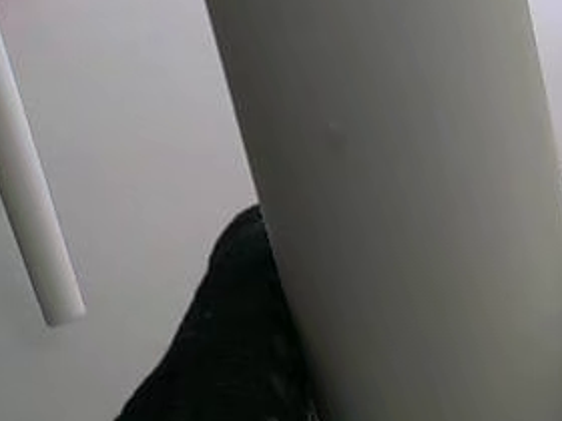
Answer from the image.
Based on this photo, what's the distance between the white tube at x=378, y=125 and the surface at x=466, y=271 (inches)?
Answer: Roughly 0.5 inches.
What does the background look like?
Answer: It is a plain, pale grey surface.
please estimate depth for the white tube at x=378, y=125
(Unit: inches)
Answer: 2.4 inches from the camera.
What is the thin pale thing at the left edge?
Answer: It looks like a whitish tube or rod.
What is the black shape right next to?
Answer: The big grey object
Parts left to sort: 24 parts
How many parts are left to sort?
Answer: There are 24 parts left to sort.
